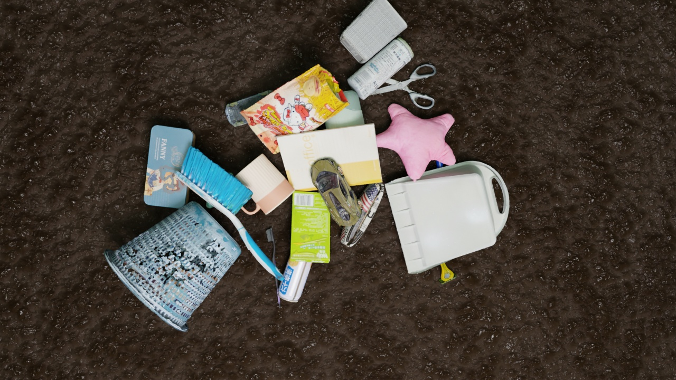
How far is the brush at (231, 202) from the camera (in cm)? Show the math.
Edge pixels: (177, 171), (283, 279)
Actual span across the view ≈ 30.4 cm
Span in the image = √((283 − 177)² + (279 − 171)²) = 151 px
Focal length ≈ 480 px
Depth = focal length × actual span / span in the image = 480 × 30.4 / 151 = 96.6 cm
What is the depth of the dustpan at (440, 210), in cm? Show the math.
Edge pixels: (395, 225), (508, 194)
Actual span across the view ≈ 27.3 cm
Span in the image = √((508 − 395)² + (225 − 194)²) = 117 px
Depth = focal length × actual span / span in the image = 480 × 27.3 / 117 = 112.0 cm
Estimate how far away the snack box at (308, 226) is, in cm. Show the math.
Edge pixels: (312, 192), (309, 262)
Actual span across the view ≈ 15.3 cm
Span in the image = √((312 − 309)² + (262 − 192)²) = 70 px
Depth = focal length × actual span / span in the image = 480 × 15.3 / 70 = 104.9 cm
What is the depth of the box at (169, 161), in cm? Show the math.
Edge pixels: (173, 127), (163, 207)
Actual span across the view ≈ 17.1 cm
Span in the image = √((173 − 163)² + (207 − 127)²) = 81 px
Depth = focal length × actual span / span in the image = 480 × 17.1 / 81 = 101.3 cm
